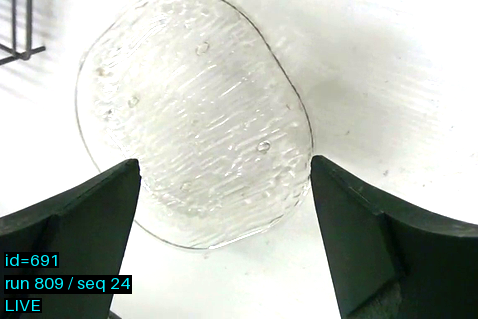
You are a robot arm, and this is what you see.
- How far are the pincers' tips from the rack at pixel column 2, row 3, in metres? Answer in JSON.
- {"estimate_m": 0.214}
